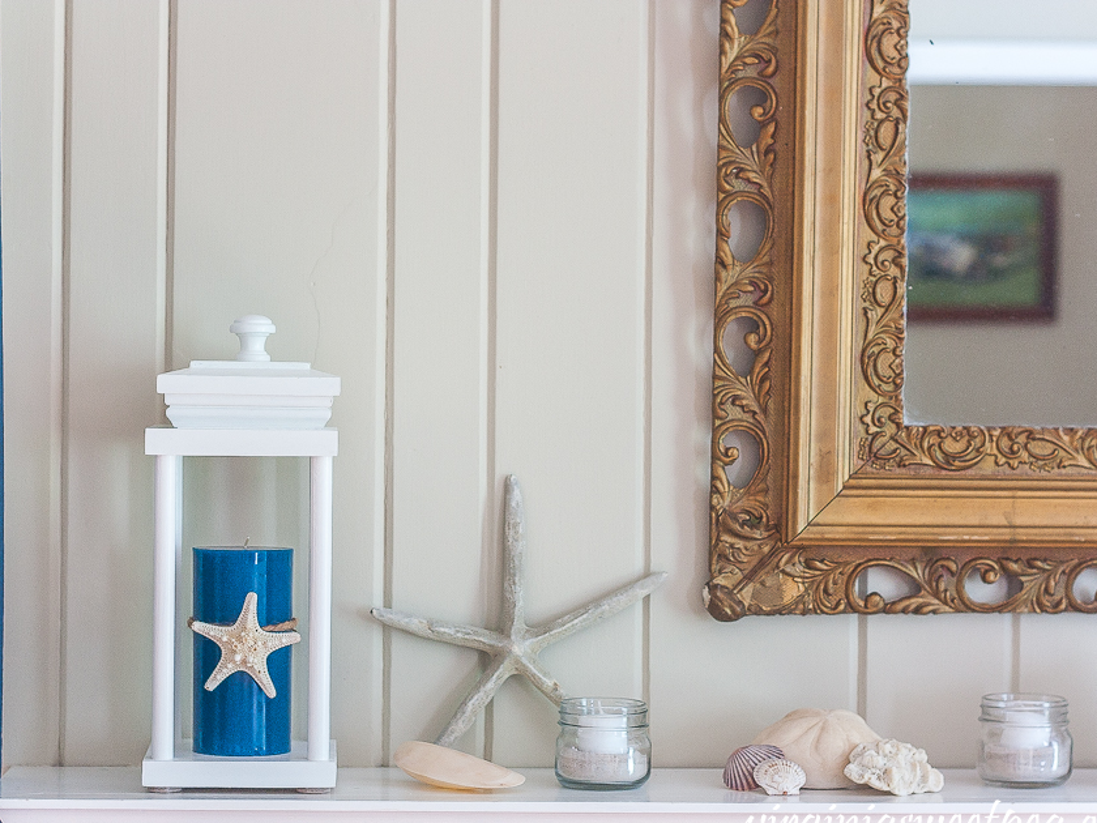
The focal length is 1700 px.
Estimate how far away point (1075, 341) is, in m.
1.404
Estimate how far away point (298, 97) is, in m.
1.388
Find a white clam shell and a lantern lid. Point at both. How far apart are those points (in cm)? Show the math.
White clam shell: pixel (452, 768), depth ≈ 129.5 cm
Lantern lid: pixel (250, 388), depth ≈ 126.7 cm
Difference across the image ≈ 32.5 cm
Depth difference = 129.5 - 126.7 = 2.8 cm
Total distance = √(difference across the image² + depth difference²) = √(32.5² + 2.8²) = 32.6 cm
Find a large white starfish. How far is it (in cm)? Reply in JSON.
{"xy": [513, 627], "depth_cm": 136.7}
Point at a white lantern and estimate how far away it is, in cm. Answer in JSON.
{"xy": [244, 429], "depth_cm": 127.4}
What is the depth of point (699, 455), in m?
1.404
